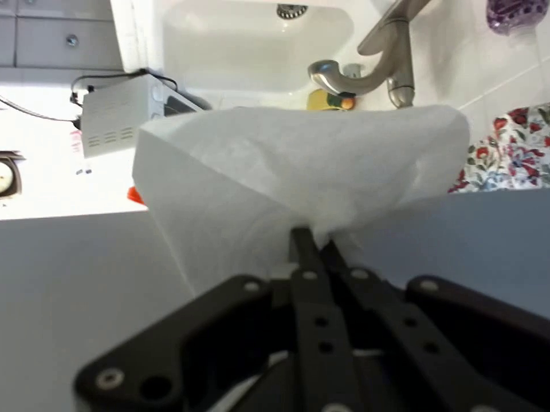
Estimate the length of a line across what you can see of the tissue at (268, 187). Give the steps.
Real span ≈ 13.2 cm
Endpoints: (150, 212), (467, 146)
Span in the image = √((467 − 150)² + (212 − 146)²) = 324 px
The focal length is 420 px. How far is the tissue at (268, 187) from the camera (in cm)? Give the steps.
Distance = focal length × real span / span in the image = 420 × 13.2 / 324 = 17.1 cm
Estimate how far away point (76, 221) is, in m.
0.176
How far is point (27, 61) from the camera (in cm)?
120.2
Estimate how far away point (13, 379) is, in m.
0.167
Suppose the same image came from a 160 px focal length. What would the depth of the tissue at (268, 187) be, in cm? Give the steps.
Distance = focal length × real span / span in the image = 160 × 13.2 / 324 = 6.5 cm
